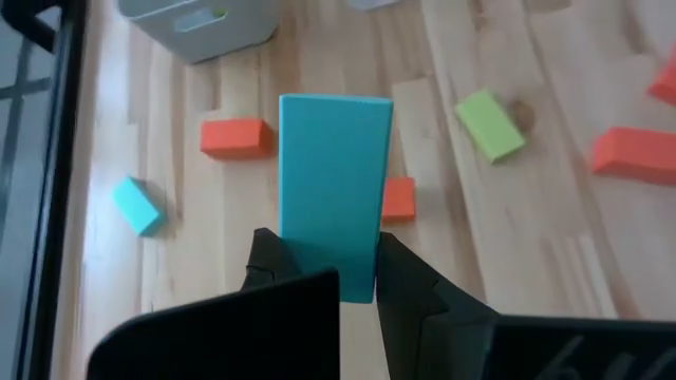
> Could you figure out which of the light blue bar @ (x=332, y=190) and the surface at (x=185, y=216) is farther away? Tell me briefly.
the surface at (x=185, y=216)
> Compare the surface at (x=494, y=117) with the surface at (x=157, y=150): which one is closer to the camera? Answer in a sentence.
It looks like the surface at (x=494, y=117) is nearer.
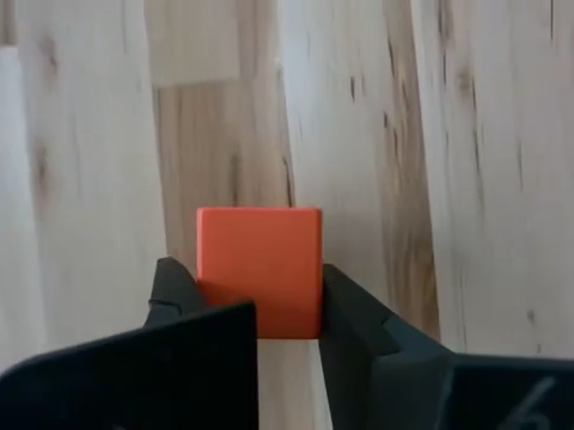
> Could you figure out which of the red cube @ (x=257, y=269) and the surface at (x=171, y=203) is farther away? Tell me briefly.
the surface at (x=171, y=203)
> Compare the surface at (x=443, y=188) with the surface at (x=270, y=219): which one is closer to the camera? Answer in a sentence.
It looks like the surface at (x=270, y=219) is nearer.
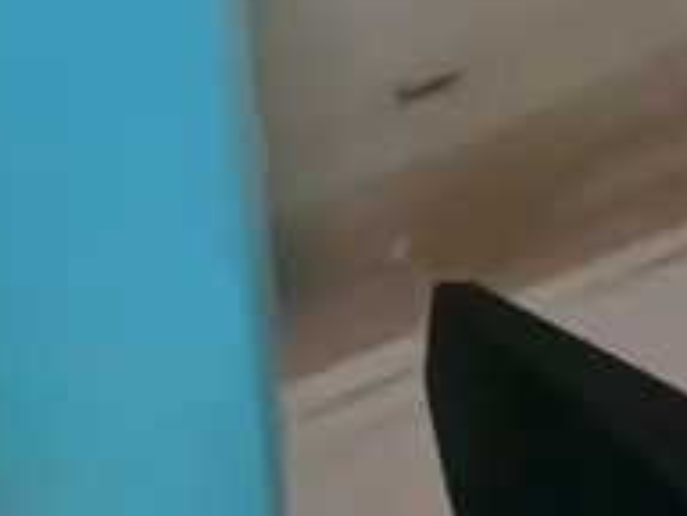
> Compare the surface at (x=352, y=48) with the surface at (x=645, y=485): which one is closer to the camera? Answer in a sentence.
It looks like the surface at (x=645, y=485) is nearer.
